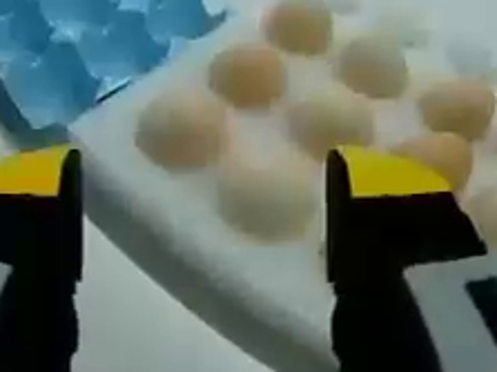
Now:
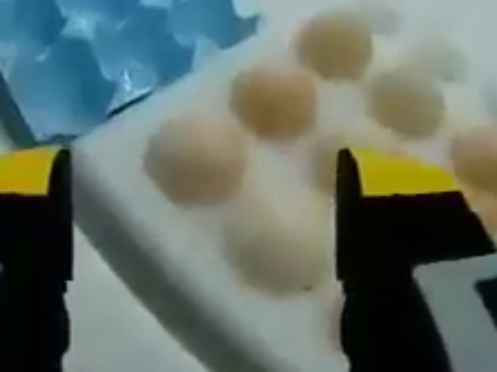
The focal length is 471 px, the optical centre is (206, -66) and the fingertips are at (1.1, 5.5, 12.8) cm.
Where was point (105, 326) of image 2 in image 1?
[110, 295]
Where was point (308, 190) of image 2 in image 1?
[286, 145]
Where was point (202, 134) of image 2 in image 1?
[184, 108]
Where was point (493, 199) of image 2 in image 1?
[464, 143]
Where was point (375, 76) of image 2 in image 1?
[340, 48]
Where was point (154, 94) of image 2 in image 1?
[136, 81]
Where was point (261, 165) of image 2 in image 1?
[241, 131]
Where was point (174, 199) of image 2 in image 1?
[162, 165]
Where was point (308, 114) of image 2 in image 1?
[280, 85]
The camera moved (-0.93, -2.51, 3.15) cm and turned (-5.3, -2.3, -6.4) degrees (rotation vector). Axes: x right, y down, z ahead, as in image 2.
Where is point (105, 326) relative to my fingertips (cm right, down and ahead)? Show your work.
Same point in image 1: (110, 295)
Lens distortion: too large to triangulate
Depth by eye ≈ 14.0 cm
Right of the camera ≈ -4.1 cm
Down from the camera ≈ 16.1 cm
Offset = (right, down, depth) − fingertips = (-4.1, 16.1, 14.0) − (1.1, 5.5, 12.8) = (-5.2, 10.6, 1.2) cm
Between the fingers? no
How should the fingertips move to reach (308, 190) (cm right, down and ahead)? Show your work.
Same point in image 1: (286, 145)
Lens distortion: too large to triangulate
Depth by eye ≈ 17.8 cm
Right of the camera ≈ 4.4 cm
Down from the camera ≈ 11.0 cm
Offset = (right, down, depth) − fingertips = (4.4, 11.0, 17.8) − (1.1, 5.5, 12.8) = (3.3, 5.5, 5.0) cm
Between the fingers? no
